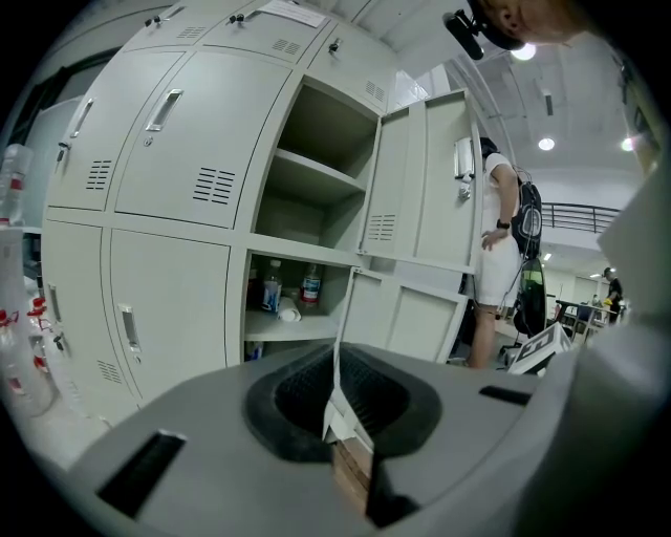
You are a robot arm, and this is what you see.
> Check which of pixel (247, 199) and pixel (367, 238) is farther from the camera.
Pixel (367, 238)
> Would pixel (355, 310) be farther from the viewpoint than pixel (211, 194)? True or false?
True
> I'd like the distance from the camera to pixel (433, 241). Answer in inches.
10.4 inches
